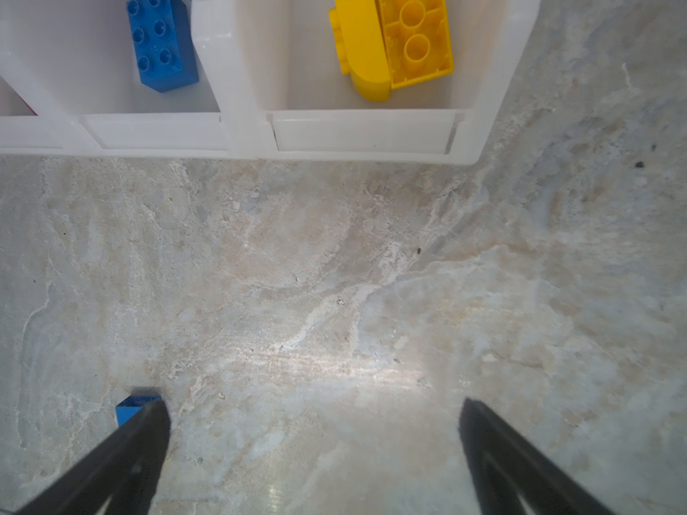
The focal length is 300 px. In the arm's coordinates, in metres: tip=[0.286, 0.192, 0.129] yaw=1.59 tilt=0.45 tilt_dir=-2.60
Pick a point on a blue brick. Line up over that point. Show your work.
Blue brick: pixel (156, 11)
Spot straight below the gripper: (354, 309)
Offset right in the image ≈ -0.122 m
Offset up in the image ≈ 0.181 m
Image right, in the arm's axes = (cos(yaw), sin(yaw)) = (cos(1.59), sin(1.59)) = (-0.019, 1.000)
Image up, in the arm's axes = (-sin(yaw), cos(yaw)) = (-1.000, -0.019)
Move = offset right * image right + offset up * image up = -0.122 * (-0.019, 1.000) + 0.181 * (-1.000, -0.019) = (-0.179, -0.125) m
New position = tip + move = (0.286, 0.192) + (-0.179, -0.125) = (0.107, 0.067) m
Length of the move = sqrt((-0.179)^2 + (-0.125)^2) = 0.218 m
Lined up before the move (within 0.02 m)? 0.218 >= 0.02, so no
